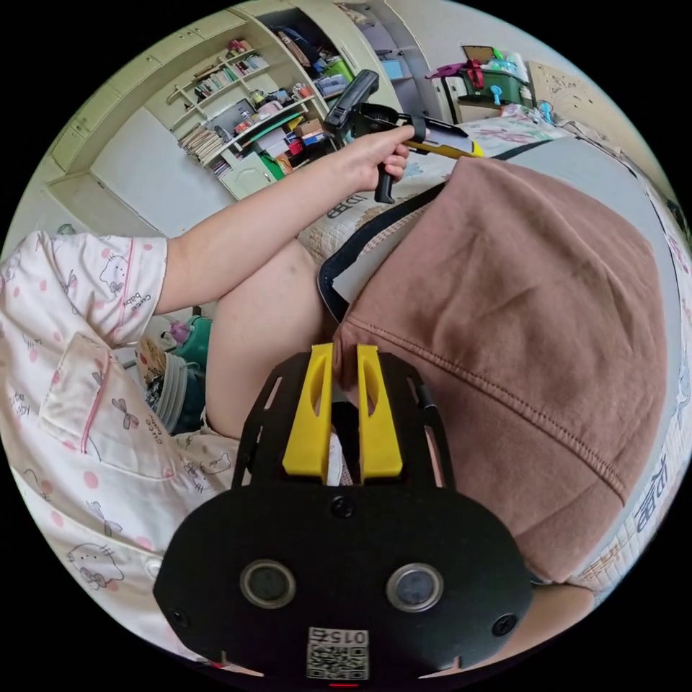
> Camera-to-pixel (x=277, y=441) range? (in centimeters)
6.7
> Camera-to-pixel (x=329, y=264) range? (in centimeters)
27.2
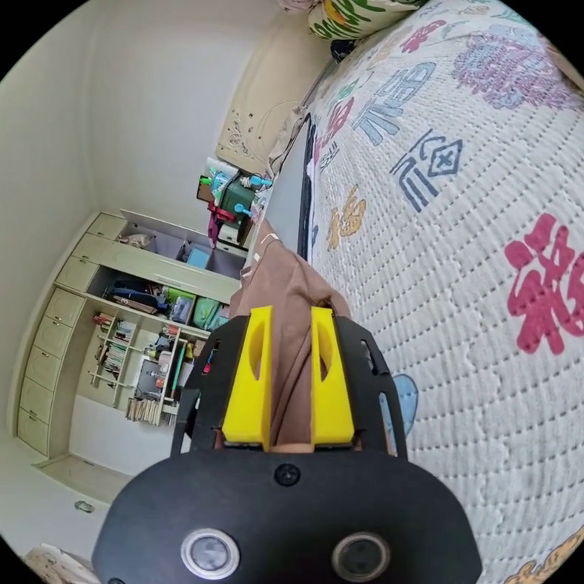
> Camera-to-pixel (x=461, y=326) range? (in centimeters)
9.1
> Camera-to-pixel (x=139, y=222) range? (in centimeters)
267.5
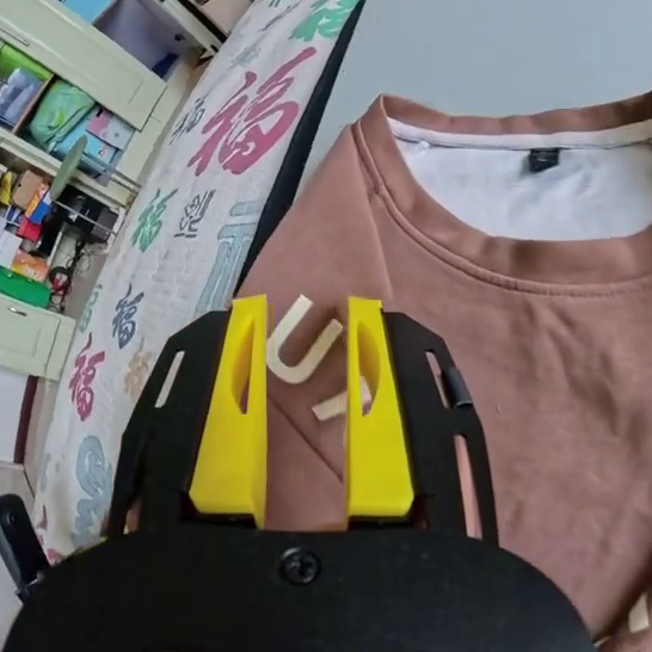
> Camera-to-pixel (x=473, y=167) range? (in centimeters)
18.9
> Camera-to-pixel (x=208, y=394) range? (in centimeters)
8.0
